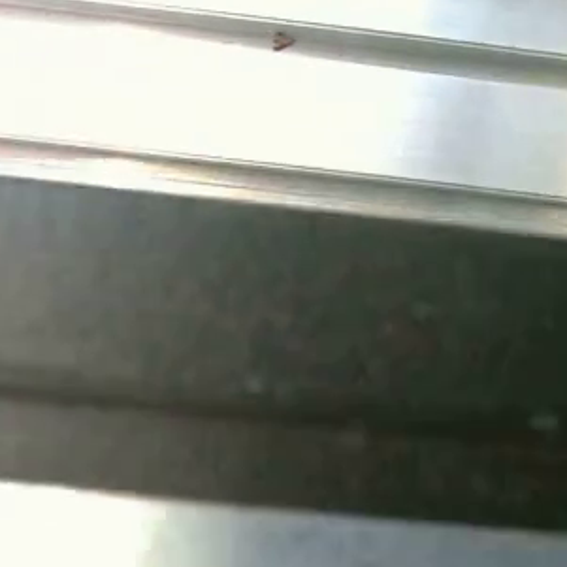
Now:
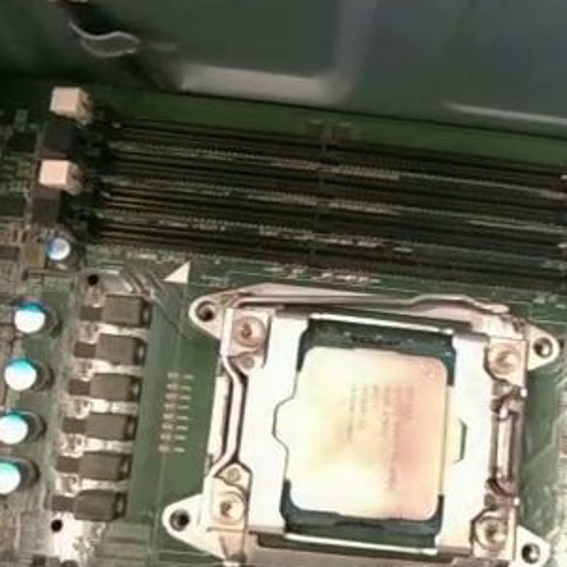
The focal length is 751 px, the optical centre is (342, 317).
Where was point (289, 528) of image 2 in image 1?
out of view
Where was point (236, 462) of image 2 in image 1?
out of view
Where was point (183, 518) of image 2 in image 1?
out of view
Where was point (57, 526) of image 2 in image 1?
out of view
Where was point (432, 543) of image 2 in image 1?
out of view
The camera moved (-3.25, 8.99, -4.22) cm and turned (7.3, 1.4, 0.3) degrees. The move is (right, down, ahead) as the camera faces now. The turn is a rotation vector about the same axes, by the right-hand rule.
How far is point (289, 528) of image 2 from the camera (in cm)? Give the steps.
Same point in image 1: out of view, so can't triangulate
Depth ~ 19.6 cm
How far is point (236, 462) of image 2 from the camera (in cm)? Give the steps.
Same point in image 1: out of view, so can't triangulate
Depth ~ 19.7 cm
